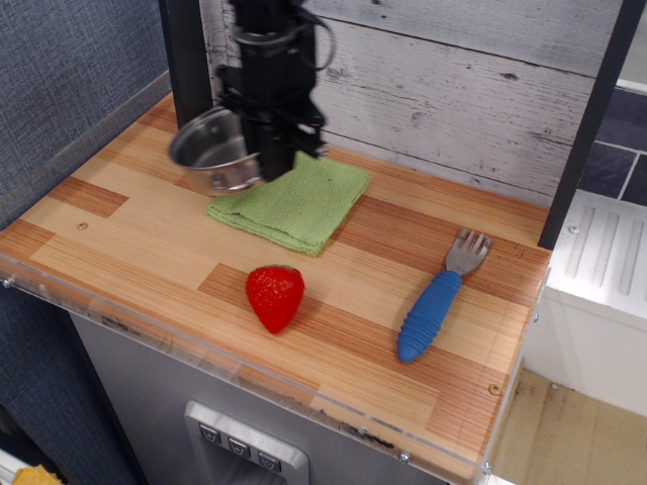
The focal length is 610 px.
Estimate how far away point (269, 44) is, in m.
0.38
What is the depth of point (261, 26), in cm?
37.5
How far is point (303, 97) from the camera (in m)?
0.41
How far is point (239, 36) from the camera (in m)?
0.38
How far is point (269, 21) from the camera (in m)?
0.37
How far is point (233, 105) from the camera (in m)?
0.45
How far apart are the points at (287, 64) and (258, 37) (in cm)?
2.9
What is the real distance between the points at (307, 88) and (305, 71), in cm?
1.2
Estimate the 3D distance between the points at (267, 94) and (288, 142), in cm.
3.7
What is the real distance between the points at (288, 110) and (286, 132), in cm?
2.0
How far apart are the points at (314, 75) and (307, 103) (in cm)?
2.9
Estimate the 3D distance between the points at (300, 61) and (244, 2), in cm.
5.5
